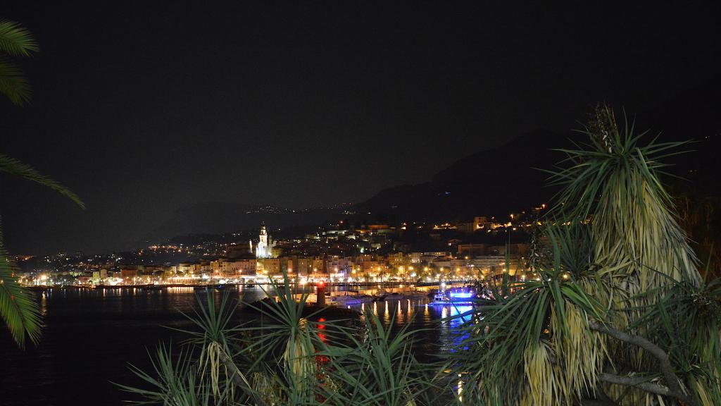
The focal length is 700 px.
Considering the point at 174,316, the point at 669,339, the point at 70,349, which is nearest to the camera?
the point at 669,339

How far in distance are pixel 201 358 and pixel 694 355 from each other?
144 inches

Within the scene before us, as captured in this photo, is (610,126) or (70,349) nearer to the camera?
(610,126)

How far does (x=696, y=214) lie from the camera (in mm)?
11773

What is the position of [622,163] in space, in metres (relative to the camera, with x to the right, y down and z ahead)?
(2.08, -0.32, 5.56)

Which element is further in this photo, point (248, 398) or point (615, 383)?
point (248, 398)

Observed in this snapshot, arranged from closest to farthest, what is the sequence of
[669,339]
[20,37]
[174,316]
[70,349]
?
1. [20,37]
2. [669,339]
3. [70,349]
4. [174,316]

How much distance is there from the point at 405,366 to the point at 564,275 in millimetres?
1518

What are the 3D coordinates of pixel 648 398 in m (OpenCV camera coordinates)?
(2.13, 1.44, 5.16)

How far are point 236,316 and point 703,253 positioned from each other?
53.0m

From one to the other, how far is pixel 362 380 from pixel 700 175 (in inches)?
1939

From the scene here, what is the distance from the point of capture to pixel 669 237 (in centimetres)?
551

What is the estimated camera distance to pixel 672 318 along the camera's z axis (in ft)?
17.0

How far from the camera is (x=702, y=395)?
15.9 ft

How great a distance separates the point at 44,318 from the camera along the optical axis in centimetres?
6188

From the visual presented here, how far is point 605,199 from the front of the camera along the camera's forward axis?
5.73 m

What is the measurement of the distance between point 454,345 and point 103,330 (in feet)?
157

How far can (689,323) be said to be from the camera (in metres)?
4.98

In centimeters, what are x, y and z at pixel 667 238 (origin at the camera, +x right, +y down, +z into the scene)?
(241, 28, 550)

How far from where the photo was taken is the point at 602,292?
5.23 meters

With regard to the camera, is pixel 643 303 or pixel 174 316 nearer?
pixel 643 303

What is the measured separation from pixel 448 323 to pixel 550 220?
5.50 ft

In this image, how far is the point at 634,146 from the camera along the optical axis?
18.6 ft
